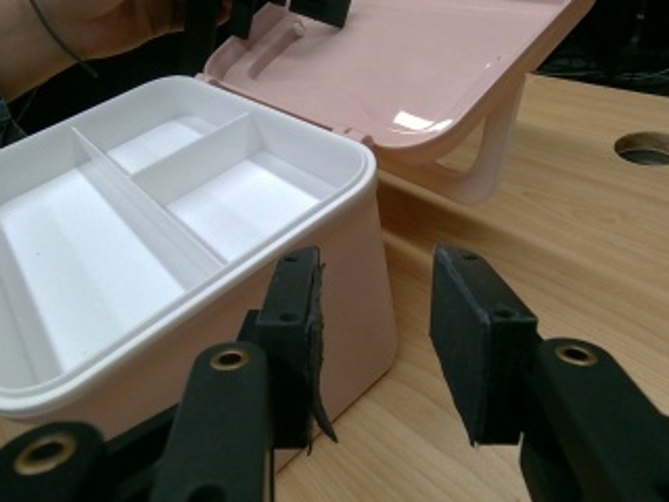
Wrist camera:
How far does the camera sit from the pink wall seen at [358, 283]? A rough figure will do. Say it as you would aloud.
twenty-one centimetres
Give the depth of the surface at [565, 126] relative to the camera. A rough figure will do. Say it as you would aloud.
forty centimetres
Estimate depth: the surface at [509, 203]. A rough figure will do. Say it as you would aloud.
thirty-four centimetres
